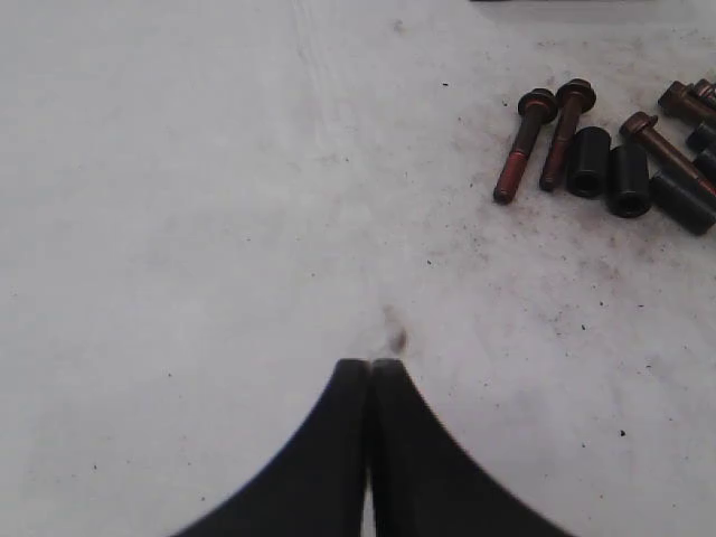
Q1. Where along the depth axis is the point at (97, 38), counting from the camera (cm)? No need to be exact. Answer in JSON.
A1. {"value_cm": 29}

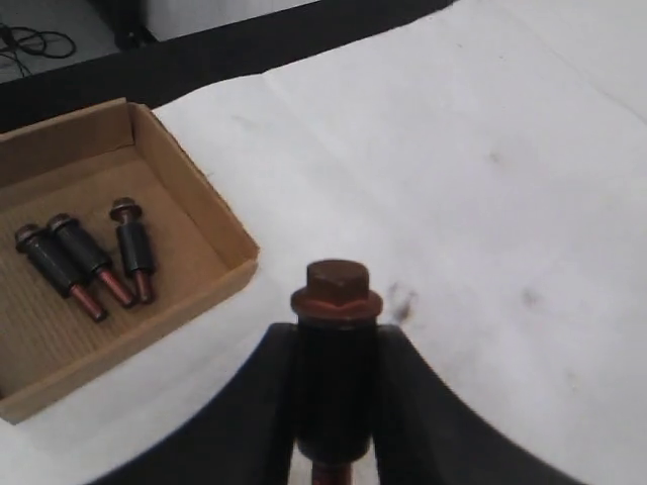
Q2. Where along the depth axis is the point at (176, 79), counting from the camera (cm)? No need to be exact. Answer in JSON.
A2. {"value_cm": 43}

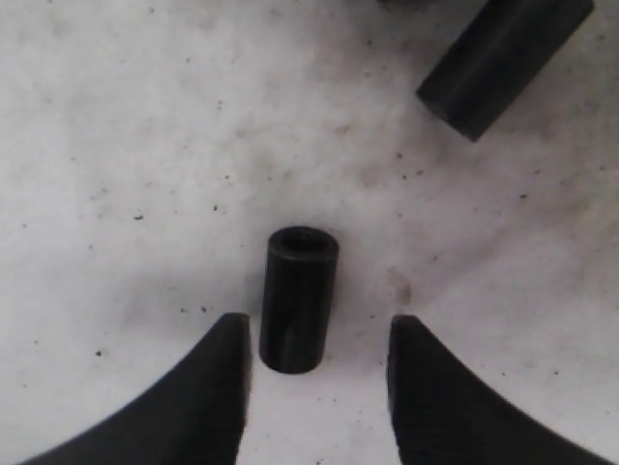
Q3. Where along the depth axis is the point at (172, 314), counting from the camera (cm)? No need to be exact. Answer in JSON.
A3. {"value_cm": 13}

